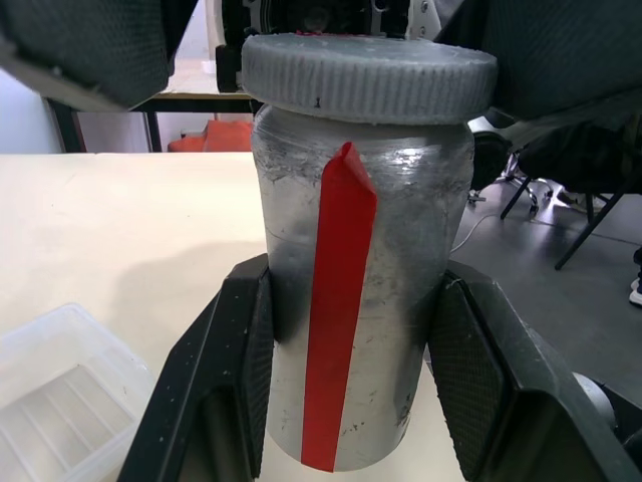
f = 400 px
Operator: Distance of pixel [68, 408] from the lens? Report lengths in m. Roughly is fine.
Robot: 0.27 m
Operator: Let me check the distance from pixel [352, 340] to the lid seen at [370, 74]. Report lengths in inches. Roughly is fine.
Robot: 2 in
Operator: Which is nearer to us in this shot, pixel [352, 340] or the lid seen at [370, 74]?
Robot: the lid seen at [370, 74]
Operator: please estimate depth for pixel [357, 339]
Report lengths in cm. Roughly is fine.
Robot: 8 cm
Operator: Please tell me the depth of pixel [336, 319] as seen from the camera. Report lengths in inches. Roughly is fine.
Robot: 3 in
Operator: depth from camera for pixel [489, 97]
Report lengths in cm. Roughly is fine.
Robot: 7 cm
